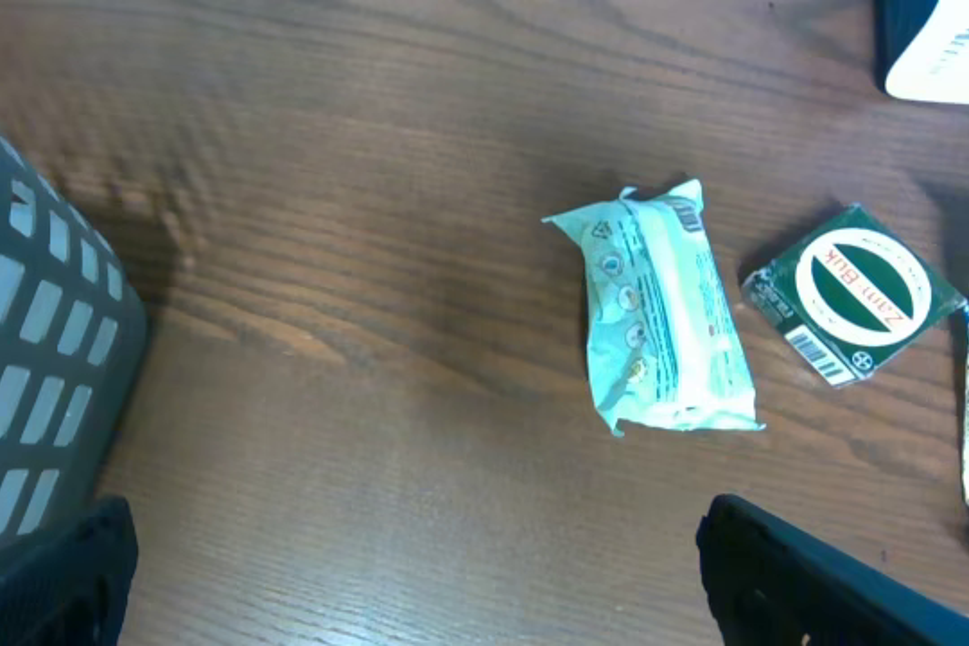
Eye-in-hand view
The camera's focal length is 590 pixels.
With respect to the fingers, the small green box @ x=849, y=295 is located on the right.
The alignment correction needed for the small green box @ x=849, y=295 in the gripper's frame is 19.6 cm right and 3.0 cm down.
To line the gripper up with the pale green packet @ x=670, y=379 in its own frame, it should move 10.9 cm right and 5.8 cm down.
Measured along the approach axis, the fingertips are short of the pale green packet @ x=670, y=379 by 14.1 cm.
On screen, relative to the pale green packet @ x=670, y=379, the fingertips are lower.
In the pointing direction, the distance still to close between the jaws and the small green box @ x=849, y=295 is 16.9 cm.
